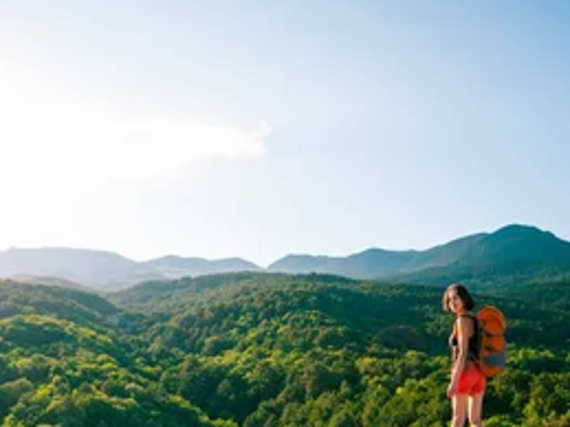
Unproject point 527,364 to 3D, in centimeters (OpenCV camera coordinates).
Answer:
(3081, 1980, 7502)

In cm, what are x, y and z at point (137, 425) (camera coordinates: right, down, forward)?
(-1725, 2506, 6591)

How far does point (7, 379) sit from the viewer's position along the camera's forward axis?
3004 inches

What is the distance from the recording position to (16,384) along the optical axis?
71.7 m

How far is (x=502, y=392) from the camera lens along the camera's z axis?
184 feet

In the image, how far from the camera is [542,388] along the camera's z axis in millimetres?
52275

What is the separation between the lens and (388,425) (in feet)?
186

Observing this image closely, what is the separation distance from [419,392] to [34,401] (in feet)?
144

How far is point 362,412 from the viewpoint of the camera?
65.6 metres

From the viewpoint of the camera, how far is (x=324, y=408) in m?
71.3

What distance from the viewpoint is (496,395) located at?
5704cm

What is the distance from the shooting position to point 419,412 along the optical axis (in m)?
55.0

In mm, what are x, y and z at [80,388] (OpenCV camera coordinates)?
(-25173, 21816, 69771)
